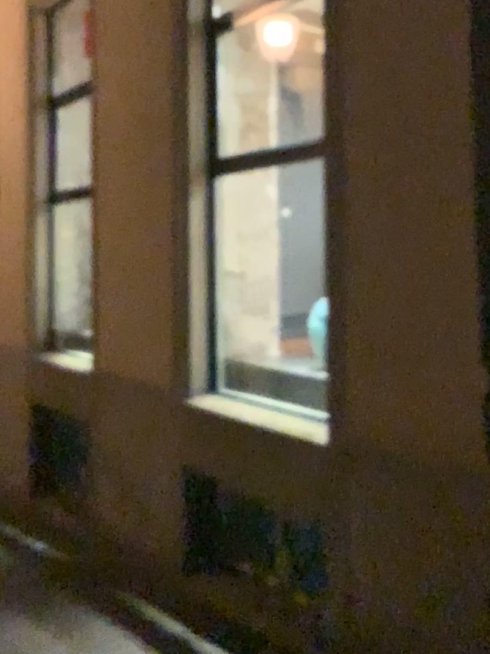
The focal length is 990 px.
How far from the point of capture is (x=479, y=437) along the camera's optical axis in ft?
12.3

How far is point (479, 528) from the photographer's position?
3.87 m

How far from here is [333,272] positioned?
454cm

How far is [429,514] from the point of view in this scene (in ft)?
13.2

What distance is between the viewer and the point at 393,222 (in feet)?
13.5

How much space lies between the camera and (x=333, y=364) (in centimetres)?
461

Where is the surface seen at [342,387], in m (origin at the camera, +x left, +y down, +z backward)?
(-0.44, 0.27, -4.52)

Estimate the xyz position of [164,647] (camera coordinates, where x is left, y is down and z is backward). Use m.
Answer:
(0.39, 1.53, -4.93)

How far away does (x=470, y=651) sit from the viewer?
3931 mm

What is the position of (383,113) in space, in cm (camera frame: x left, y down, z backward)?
(-59, -90, -412)

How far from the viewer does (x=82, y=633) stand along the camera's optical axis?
5138 millimetres

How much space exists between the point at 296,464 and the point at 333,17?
7.01 feet

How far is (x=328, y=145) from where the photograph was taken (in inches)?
178
